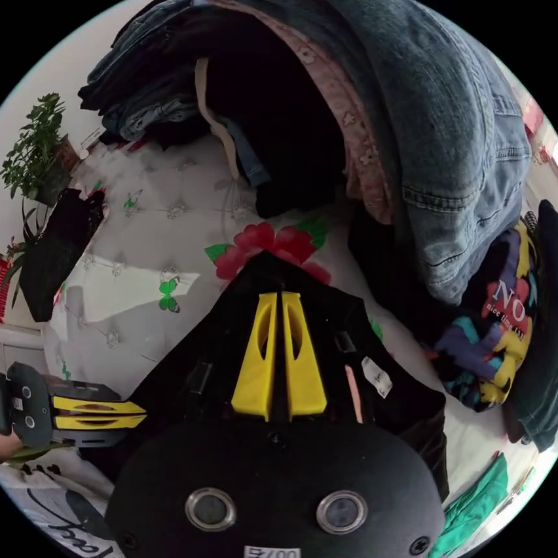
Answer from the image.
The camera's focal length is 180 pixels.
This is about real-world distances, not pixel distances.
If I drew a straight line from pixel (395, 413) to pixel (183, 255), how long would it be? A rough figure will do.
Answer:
About 344 mm
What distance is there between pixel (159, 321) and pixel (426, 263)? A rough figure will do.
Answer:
About 302 mm
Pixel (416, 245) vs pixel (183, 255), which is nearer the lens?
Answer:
Pixel (416, 245)
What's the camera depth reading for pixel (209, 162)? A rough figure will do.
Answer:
About 302 mm
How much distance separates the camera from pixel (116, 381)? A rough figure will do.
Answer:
About 186 mm
